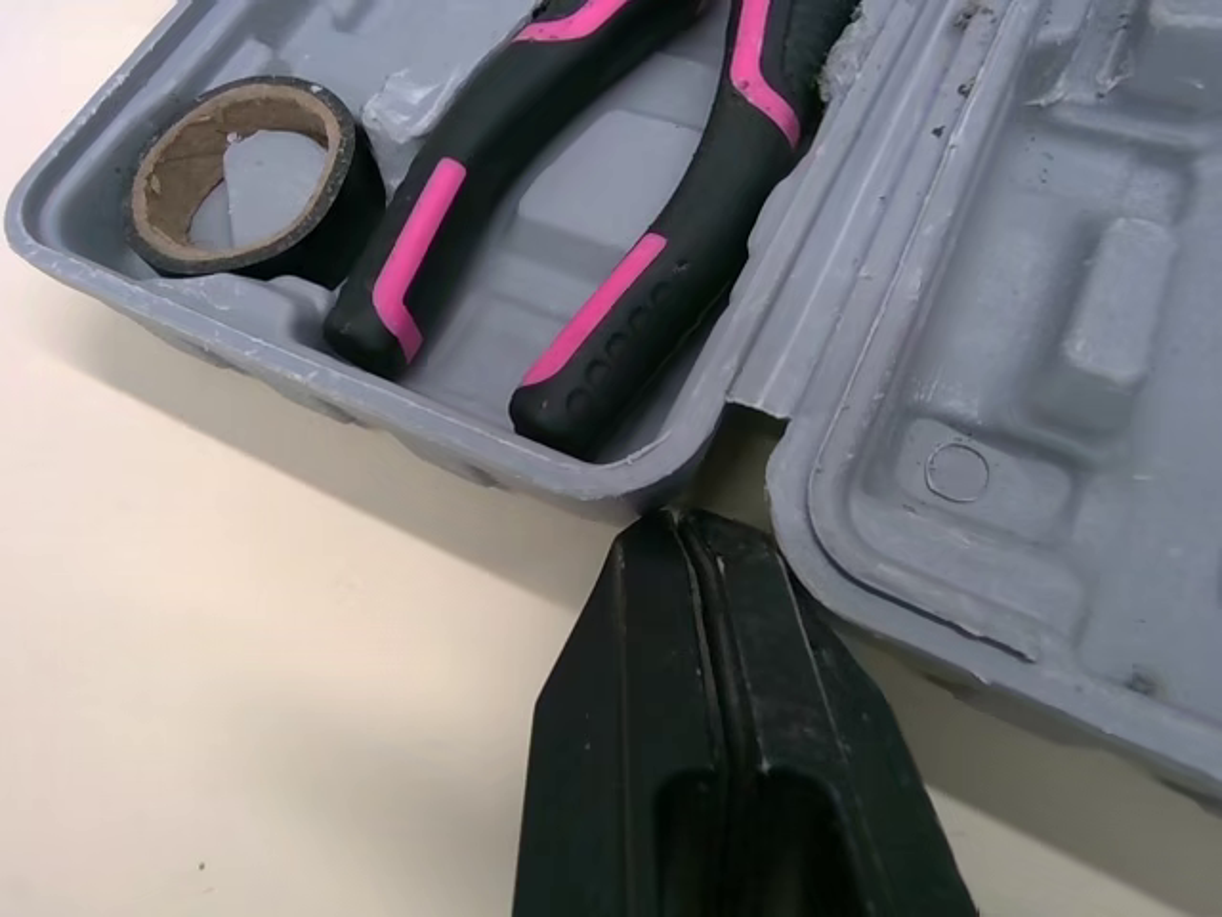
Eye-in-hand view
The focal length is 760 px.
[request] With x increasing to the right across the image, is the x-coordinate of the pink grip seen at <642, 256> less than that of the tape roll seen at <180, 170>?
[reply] No.
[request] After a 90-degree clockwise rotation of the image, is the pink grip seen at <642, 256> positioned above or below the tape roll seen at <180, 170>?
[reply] Below.
